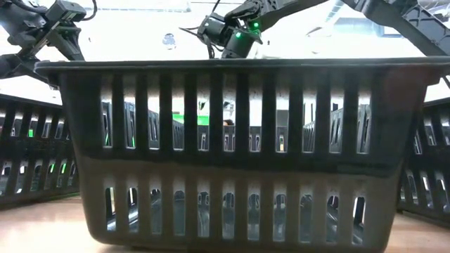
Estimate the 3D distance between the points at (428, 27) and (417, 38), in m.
0.02
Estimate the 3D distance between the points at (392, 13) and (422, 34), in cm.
6.3
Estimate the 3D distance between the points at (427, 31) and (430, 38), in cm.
1.4
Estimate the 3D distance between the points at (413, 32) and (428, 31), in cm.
2.2
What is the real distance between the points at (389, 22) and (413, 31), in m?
0.05
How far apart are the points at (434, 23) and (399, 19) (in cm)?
5.3
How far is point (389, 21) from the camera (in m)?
0.44
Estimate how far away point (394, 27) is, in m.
0.45
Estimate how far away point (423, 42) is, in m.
0.41
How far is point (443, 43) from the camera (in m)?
0.39
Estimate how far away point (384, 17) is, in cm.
44.7
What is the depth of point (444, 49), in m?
0.39
